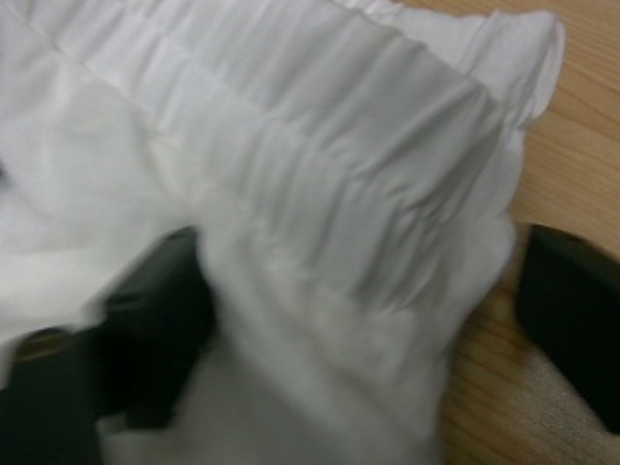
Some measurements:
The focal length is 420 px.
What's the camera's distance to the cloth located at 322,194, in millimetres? 94
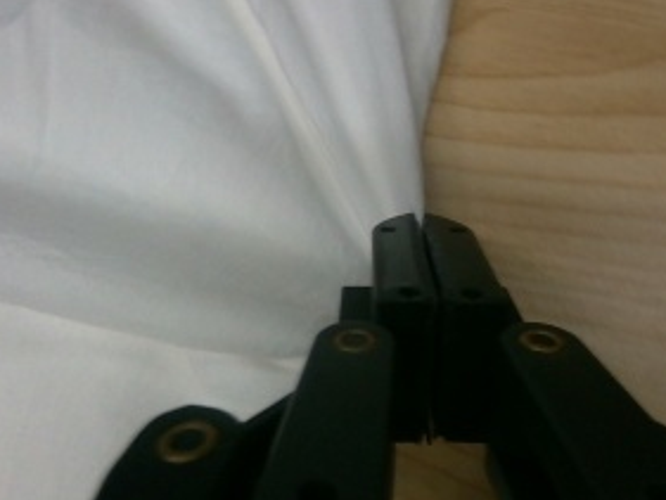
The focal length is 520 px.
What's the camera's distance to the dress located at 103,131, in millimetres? 168
